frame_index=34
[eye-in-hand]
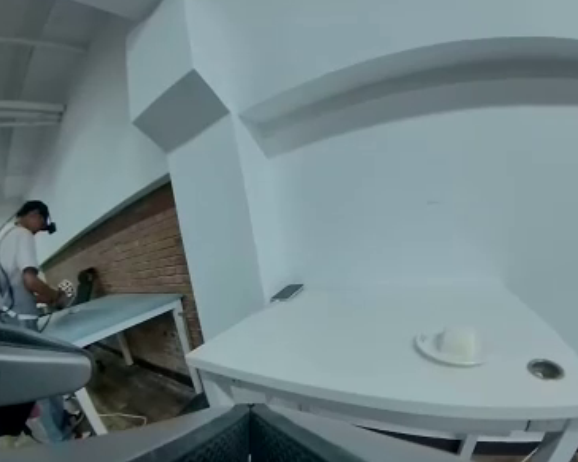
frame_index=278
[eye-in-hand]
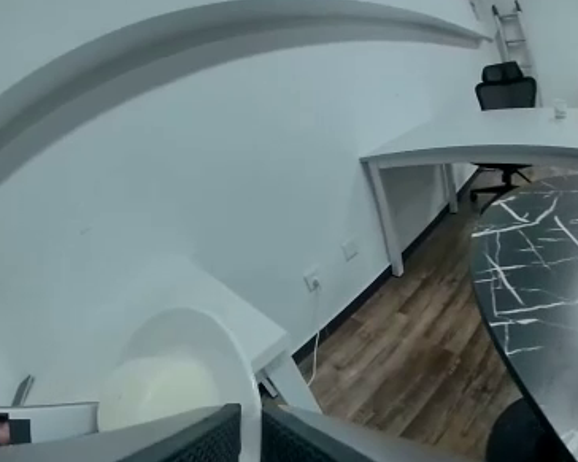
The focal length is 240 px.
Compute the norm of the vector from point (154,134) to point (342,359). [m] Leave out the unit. 1.19
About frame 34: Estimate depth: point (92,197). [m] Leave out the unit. 1.54
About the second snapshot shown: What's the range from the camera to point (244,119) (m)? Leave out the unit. 0.86
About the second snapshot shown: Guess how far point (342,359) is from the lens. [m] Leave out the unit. 1.02
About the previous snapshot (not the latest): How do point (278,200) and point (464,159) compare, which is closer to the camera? point (464,159)
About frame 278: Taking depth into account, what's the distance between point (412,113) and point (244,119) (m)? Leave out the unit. 1.18
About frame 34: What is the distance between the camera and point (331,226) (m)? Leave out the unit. 0.91
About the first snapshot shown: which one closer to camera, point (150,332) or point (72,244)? point (150,332)
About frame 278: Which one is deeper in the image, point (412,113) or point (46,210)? point (412,113)
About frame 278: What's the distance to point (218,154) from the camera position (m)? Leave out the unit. 0.82
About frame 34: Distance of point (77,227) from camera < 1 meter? no
